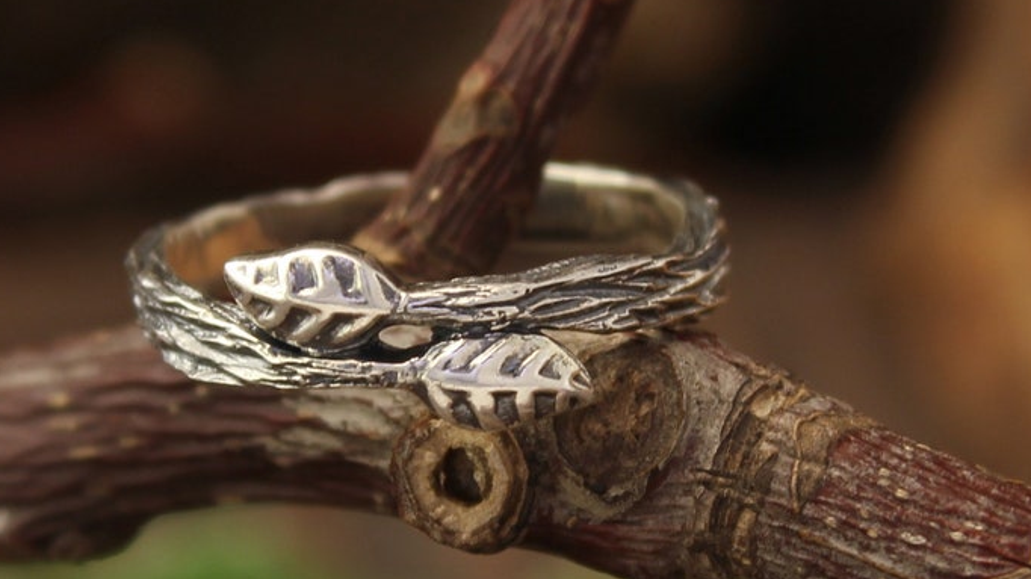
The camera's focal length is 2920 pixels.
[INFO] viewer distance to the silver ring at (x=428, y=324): 4 in
